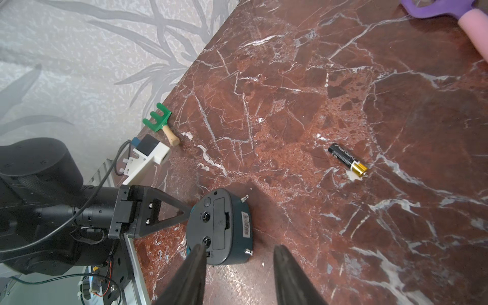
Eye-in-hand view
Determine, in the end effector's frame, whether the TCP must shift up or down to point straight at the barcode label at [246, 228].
down

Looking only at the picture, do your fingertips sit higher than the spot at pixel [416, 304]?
yes

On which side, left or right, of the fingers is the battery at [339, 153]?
right

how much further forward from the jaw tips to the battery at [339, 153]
13.5 centimeters

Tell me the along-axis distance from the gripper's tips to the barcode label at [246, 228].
10.0 centimeters

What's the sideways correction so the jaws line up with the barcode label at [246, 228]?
1.0 centimeters to the right

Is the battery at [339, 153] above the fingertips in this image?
yes

